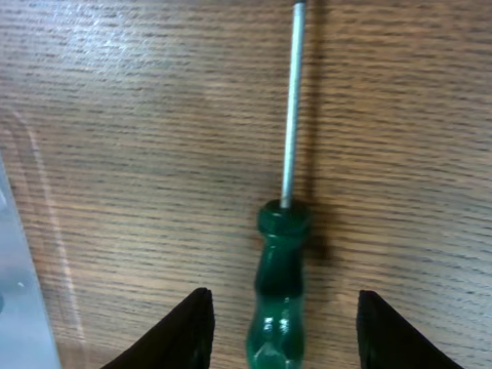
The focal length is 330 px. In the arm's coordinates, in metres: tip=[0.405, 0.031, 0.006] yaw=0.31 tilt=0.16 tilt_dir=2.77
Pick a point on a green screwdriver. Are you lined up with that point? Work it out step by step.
Green screwdriver: at (276, 333)
Where the gripper would land: (286, 298)
Gap right in the image ≈ -0.002 m
Gap up in the image ≈ -0.011 m
Image right, in the arm's axes = (cos(yaw), sin(yaw)) = (cos(0.31), sin(0.31)) = (0.952, 0.305)
Image up, in the arm's axes = (-sin(yaw), cos(yaw)) = (-0.305, 0.952)
Move = gap right * image right + gap up * image up = -0.002 * (0.952, 0.305) + (-0.011) * (-0.305, 0.952) = (0.001, -0.011) m
Target = tip + move = (0.405, 0.031) + (0.001, -0.011) = (0.406, 0.020) m
Distance to move = sqrt(0.001^2 + (-0.011)^2) = 0.011 m
Lined up (within 0.02 m)? 0.011 < 0.02, so yes
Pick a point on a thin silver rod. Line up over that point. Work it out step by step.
Thin silver rod: at (296, 16)
Where the gripper would land: (286, 298)
Gap right in the image ≈ 0.000 m
Gap up in the image ≈ 0.077 m
Image right, in the arm's axes = (cos(yaw), sin(yaw)) = (cos(0.31), sin(0.31)) = (0.952, 0.305)
Image up, in the arm's axes = (-sin(yaw), cos(yaw)) = (-0.305, 0.952)
Move = gap right * image right + gap up * image up = 0.000 * (0.952, 0.305) + 0.077 * (-0.305, 0.952) = (-0.023, 0.073) m
Target = tip + move = (0.405, 0.031) + (-0.023, 0.073) = (0.382, 0.104) m
Distance to move = sqrt((-0.023)^2 + 0.073^2) = 0.077 m
Lined up before the move (within 0.02 m)? 0.077 >= 0.02, so no
